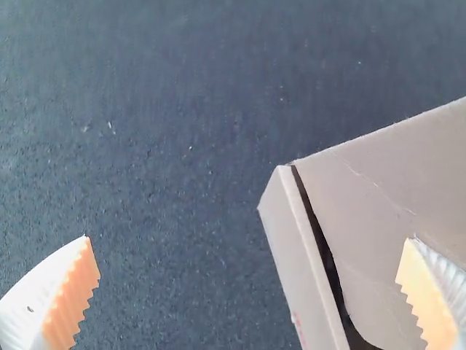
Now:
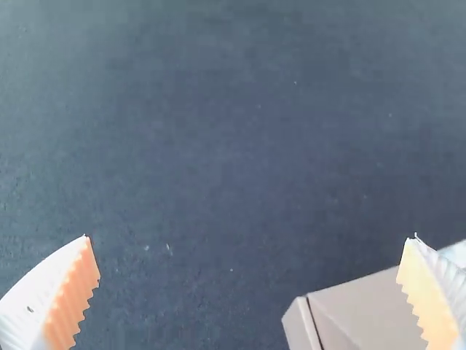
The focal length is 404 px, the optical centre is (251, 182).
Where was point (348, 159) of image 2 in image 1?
[335, 19]
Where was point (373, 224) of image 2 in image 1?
[370, 95]
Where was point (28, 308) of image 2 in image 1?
on the gripper
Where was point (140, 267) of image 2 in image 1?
[78, 155]
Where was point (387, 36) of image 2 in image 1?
out of view
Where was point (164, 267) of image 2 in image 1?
[107, 152]
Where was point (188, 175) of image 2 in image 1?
[137, 39]
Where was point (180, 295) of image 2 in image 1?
[127, 188]
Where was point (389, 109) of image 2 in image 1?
out of view
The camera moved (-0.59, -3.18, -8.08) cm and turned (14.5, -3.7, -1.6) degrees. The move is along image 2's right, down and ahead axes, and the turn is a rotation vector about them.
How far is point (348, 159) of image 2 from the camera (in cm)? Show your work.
Same point in image 1: (335, 19)
Lens distortion: too large to triangulate
Estimated depth ≈ 42.0 cm
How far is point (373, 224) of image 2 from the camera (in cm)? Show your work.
Same point in image 1: (370, 95)
Lens distortion: too large to triangulate
Estimated depth ≈ 38.3 cm
